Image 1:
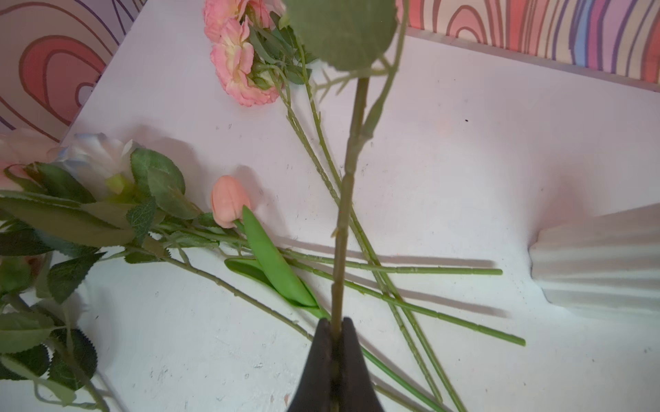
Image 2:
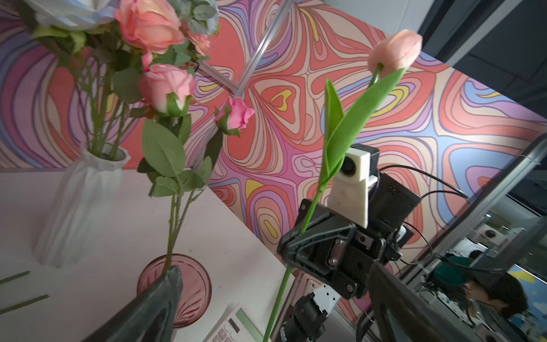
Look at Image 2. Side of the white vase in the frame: left.
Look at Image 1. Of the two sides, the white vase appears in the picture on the right.
